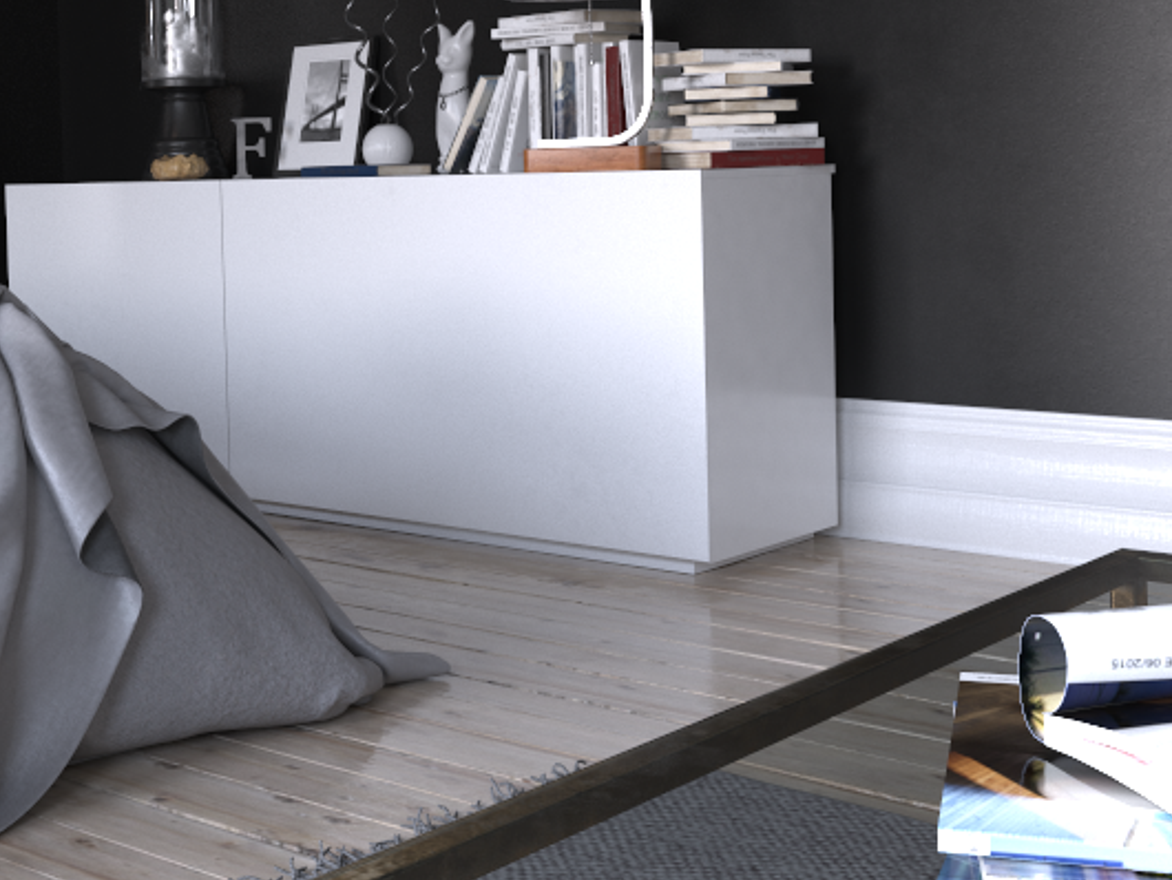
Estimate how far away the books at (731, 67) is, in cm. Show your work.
Opposite edges: (682, 70), (792, 65)
Actual span ≈ 25.8 cm
Span in the image = sqrt((792 - 682)^2 + (70 - 65)^2) = 110 px
Focal length ≈ 1960 px
Depth = focal length * actual span / span in the image = 1960 * 25.8 / 110 = 459.7 cm
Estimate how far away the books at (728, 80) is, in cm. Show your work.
Opposite edges: (663, 83), (812, 77)
Actual span ≈ 34.6 cm
Span in the image = sqrt((812 - 663)^2 + (83 - 77)^2) = 149 px
Depth = focal length * actual span / span in the image = 1960 * 34.6 / 149 = 455.1 cm
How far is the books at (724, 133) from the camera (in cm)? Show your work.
Opposite edges: (649, 138), (819, 134)
Actual span ≈ 39.3 cm
Span in the image = sqrt((819 - 649)^2 + (138 - 134)^2) = 170 px
Depth = focal length * actual span / span in the image = 1960 * 39.3 / 170 = 453.1 cm
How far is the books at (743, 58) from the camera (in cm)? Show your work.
Opposite edges: (659, 58), (811, 57)
Actual span ≈ 35.2 cm
Span in the image = sqrt((811 - 659)^2 + (58 - 57)^2) = 152 px
Depth = focal length * actual span / span in the image = 1960 * 35.2 / 152 = 453.9 cm
